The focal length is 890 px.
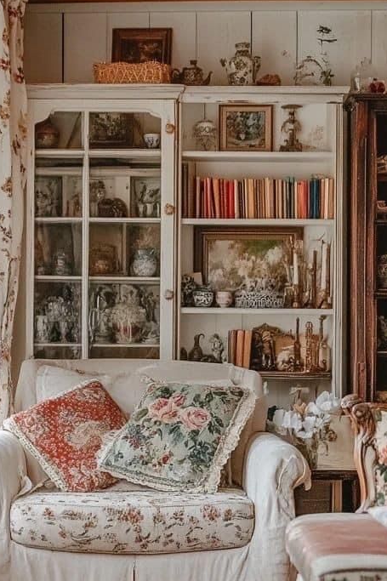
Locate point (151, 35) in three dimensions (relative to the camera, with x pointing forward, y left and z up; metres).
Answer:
(4.52, 0.21, 1.28)

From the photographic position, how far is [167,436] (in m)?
3.37

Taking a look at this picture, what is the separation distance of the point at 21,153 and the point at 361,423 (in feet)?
6.95

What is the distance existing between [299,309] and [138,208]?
0.91 metres

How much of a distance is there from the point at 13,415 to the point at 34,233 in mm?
1016

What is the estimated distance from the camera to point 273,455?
3169 mm

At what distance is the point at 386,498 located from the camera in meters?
2.79

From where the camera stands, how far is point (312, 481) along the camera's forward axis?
11.8 ft

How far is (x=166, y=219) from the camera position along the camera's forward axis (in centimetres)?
421

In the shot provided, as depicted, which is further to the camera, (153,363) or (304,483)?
(153,363)

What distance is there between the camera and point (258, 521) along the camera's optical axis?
3082 millimetres

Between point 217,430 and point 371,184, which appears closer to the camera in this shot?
point 217,430

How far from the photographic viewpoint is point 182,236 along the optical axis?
14.4 ft

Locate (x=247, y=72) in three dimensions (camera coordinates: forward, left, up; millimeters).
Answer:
(4387, -260, 1059)

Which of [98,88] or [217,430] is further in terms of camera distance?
[98,88]

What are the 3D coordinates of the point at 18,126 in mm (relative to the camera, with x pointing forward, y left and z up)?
(4096, 806, 754)

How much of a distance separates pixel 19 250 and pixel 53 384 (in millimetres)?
708

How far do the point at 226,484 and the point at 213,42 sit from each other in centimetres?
230

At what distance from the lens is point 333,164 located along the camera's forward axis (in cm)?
431

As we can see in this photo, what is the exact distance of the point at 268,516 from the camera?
307 cm

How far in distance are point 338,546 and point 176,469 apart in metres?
1.25
